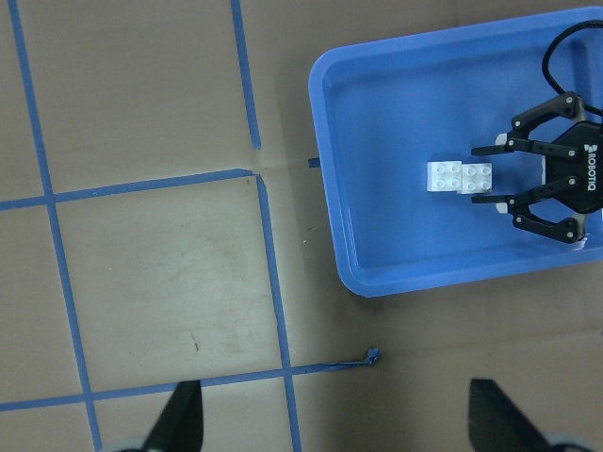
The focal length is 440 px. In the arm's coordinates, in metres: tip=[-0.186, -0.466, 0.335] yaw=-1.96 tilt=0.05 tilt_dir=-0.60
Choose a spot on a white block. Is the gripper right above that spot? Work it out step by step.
White block: pixel (445, 178)
Where the gripper would land: (314, 257)
Gap right in the picture ≈ 0.143 m
Gap up in the picture ≈ 0.087 m
Picture right, in the arm's axes = (cos(yaw), sin(yaw)) = (cos(-1.96), sin(-1.96)) = (-0.379, -0.925)
Picture up, in the arm's axes = (-sin(yaw), cos(yaw)) = (0.925, -0.379)
Move = gap right × picture right + gap up × picture up = 0.143 × (-0.379, -0.925) + 0.087 × (0.925, -0.379) = (0.026, -0.165) m
Target = tip + move = (-0.186, -0.466) + (0.026, -0.165) = (-0.160, -0.631) m
Distance to move = √(0.026² + (-0.165)²) = 0.167 m
Lined up (within 0.02 m)? 0.167 ≥ 0.02, so no
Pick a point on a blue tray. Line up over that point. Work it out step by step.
Blue tray: pixel (400, 104)
Where the gripper would land: (314, 257)
Gap right in the picture ≈ 0.098 m
Gap up in the picture ≈ 0.170 m
Picture right, in the arm's axes = (cos(yaw), sin(yaw)) = (cos(-1.96), sin(-1.96)) = (-0.379, -0.925)
Picture up, in the arm's axes = (-sin(yaw), cos(yaw)) = (0.925, -0.379)
Move = gap right × picture right + gap up × picture up = 0.098 × (-0.379, -0.925) + 0.170 × (0.925, -0.379) = (0.120, -0.155) m
Target = tip + move = (-0.186, -0.466) + (0.120, -0.155) = (-0.066, -0.621) m
Distance to move = √(0.120² + (-0.155)²) = 0.196 m
Already lined up (within 0.02 m)? 0.196 ≥ 0.02, so no
